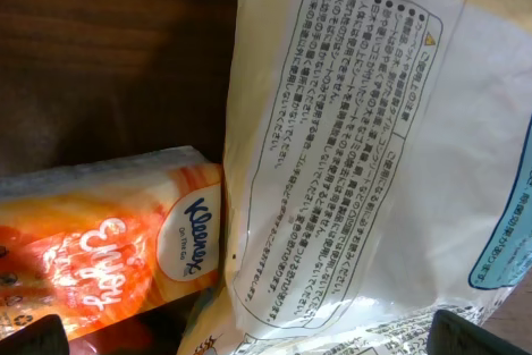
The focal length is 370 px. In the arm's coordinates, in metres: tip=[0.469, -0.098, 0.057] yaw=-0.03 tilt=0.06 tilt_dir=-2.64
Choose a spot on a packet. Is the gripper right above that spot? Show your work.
Packet: pixel (86, 239)
Going straight down, the gripper lands at: (247, 329)
Error right in the picture ≈ -0.045 m
Error up in the picture ≈ 0.018 m
Picture right, in the arm's axes = (cos(yaw), sin(yaw)) = (cos(-0.03), sin(-0.03)) = (1.000, -0.030)
Picture up, in the arm's axes = (-sin(yaw), cos(yaw)) = (0.030, 1.000)
Move = error right × picture right + error up × picture up = -0.045 × (1.000, -0.030) + 0.018 × (0.030, 1.000) = (-0.044, 0.019) m
New position = tip + move = (0.469, -0.098) + (-0.044, 0.019) = (0.425, -0.079) m
Length of the move = √((-0.044)² + 0.019²) = 0.048 m
Lined up (within 0.02 m)? 0.048 ≥ 0.02, so no
